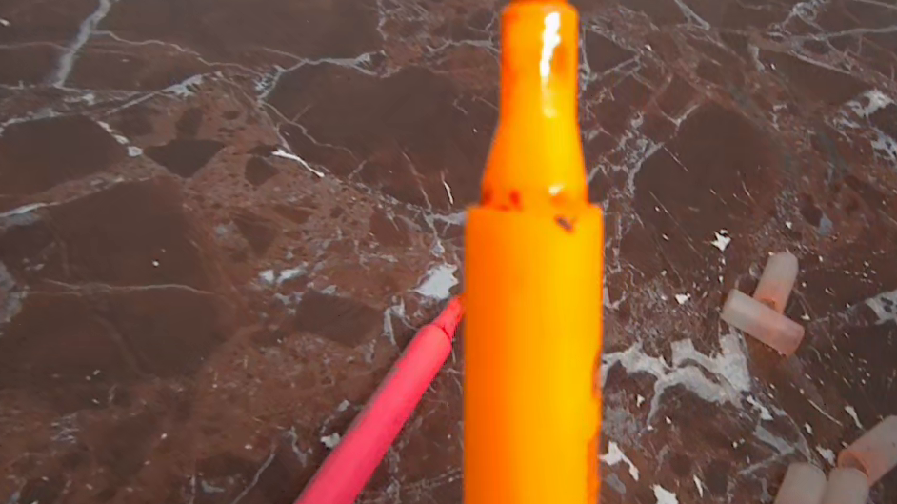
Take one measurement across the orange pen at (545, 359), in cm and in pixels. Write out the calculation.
Actual size ≈ 1.4 cm
Opposite edges: (463, 358), (598, 360)
Size in pixels = √((598 - 463)² + (360 - 358)²) = 135 px
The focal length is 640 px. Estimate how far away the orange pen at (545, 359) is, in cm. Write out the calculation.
Distance = focal length · actual size / size in pixels = 640 · 1.4 / 135 = 6.6 cm
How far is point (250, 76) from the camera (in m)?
0.34
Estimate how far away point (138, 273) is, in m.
0.25
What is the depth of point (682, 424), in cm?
26.9
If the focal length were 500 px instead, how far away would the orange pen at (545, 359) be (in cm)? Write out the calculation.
Distance = focal length · actual size / size in pixels = 500 · 1.4 / 135 = 5.2 cm
